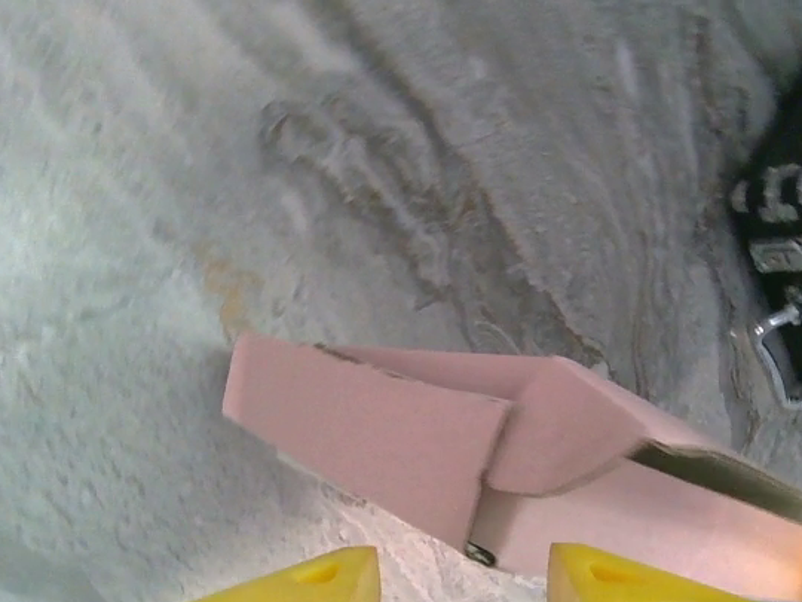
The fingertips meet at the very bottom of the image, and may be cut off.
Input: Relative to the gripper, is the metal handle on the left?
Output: No.
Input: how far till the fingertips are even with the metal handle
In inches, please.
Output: 13.1 inches.
